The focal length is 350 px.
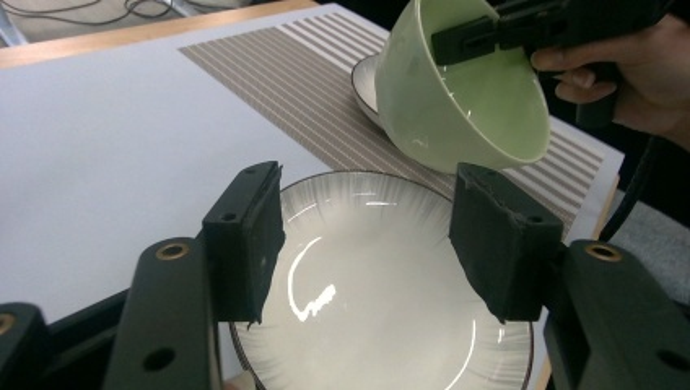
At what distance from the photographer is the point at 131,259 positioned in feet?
0.75

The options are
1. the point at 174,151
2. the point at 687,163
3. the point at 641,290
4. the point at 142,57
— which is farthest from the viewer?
the point at 687,163

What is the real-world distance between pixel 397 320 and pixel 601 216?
0.27 m

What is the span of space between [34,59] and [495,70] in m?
0.46

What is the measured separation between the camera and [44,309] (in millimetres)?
200

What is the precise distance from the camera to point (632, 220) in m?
1.43

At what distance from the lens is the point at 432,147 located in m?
0.20

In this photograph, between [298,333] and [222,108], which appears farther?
[222,108]

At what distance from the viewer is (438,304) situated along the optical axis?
238 millimetres

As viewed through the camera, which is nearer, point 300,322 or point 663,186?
point 300,322

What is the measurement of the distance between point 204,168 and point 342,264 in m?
0.14

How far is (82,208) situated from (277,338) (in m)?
0.17

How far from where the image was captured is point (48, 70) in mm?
344

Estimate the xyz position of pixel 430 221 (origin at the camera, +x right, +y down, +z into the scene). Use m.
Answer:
(0.066, 0.021, 0.271)

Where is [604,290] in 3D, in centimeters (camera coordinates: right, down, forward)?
(4.5, 1.7, 6.1)

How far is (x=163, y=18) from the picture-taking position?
5.869ft

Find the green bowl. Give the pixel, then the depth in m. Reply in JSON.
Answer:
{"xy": [456, 104], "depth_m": 0.171}

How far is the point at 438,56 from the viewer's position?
246mm
